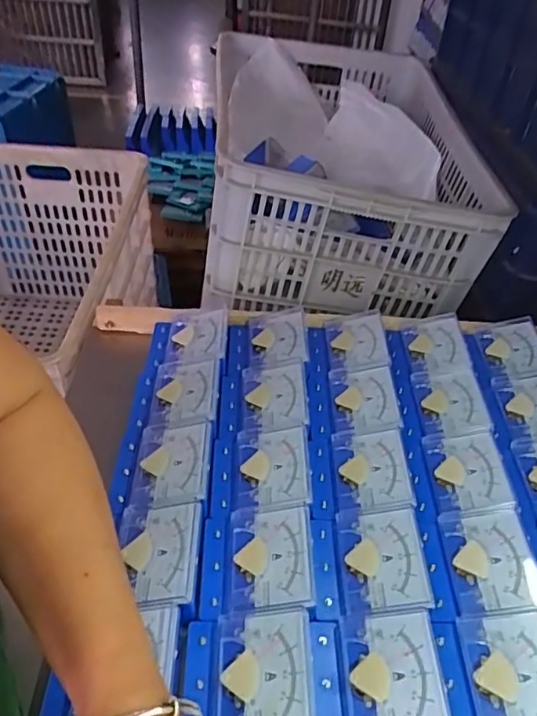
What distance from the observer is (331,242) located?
0.788m

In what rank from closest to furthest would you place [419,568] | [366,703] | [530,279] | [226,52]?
[366,703] < [419,568] < [530,279] < [226,52]

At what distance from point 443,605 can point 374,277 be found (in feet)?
1.597

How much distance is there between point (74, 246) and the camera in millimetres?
1186

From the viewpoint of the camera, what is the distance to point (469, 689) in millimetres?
414

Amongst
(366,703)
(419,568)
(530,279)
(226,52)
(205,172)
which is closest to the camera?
(366,703)

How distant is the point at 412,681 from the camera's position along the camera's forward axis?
1.317 feet

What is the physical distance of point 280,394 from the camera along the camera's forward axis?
59.3 cm

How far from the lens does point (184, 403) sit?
1.894ft

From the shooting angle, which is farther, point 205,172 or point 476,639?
point 205,172

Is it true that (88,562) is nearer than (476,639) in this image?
Yes

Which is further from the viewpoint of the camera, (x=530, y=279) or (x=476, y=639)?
(x=530, y=279)

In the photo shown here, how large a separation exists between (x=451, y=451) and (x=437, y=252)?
33.2 cm

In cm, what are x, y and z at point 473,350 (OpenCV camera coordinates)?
(25.0, -0.9, 68.1)

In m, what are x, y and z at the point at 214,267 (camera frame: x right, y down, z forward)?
(-0.079, -0.133, 0.821)

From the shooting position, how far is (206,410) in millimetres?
563

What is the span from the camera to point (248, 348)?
2.159ft

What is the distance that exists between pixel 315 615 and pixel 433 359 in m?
0.325

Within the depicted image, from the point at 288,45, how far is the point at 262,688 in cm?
108.7

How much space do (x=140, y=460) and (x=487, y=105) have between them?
77.1cm

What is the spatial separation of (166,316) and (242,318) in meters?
0.095

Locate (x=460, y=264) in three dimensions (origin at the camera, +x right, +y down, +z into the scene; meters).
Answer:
(0.275, -0.133, 0.800)

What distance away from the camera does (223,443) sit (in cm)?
56.2
